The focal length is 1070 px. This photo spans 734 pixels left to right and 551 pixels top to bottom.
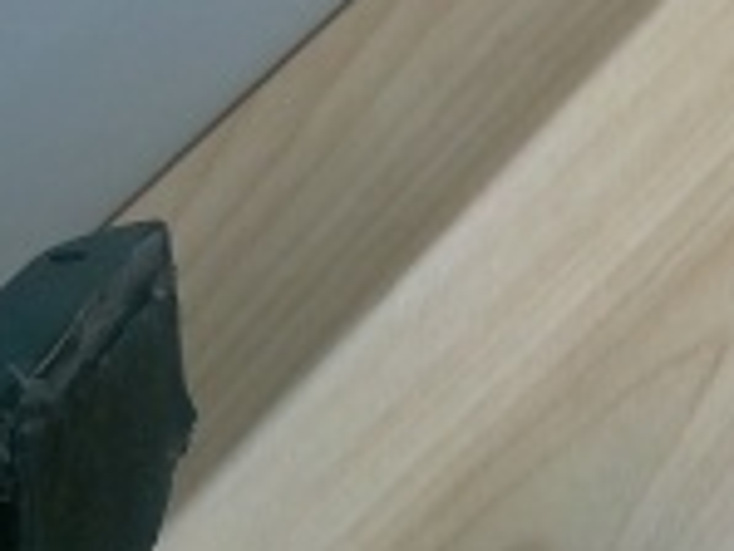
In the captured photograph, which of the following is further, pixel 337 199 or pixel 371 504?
pixel 337 199

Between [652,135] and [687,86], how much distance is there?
0.53 inches

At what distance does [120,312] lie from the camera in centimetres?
9.1

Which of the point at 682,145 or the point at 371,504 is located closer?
the point at 371,504

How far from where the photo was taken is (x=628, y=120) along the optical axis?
0.20 m

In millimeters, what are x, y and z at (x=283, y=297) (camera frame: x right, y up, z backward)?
(-14, -4, -186)

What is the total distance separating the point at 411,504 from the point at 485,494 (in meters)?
0.01

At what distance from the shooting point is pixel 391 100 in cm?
20.1

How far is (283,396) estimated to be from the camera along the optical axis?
17.9cm

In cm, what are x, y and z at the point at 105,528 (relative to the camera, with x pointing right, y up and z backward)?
(-2.0, -2.0, -8.5)

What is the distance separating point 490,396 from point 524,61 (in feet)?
0.22

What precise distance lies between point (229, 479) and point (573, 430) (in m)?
0.06

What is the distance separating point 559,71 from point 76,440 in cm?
14.5

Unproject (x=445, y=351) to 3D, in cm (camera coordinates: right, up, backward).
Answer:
(1.4, -1.3, -18.1)

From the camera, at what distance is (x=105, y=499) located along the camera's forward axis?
8.6cm

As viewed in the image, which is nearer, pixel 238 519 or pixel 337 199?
pixel 238 519

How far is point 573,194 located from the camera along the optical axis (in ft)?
0.63

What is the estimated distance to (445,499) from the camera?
0.17 m

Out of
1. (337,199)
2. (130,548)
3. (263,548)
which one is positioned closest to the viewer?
(130,548)

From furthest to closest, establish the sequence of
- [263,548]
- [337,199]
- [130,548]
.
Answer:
[337,199] > [263,548] > [130,548]

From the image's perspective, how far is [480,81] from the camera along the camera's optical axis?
0.20 metres

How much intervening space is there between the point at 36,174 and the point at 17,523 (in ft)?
0.31

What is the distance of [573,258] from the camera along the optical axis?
7.38 inches
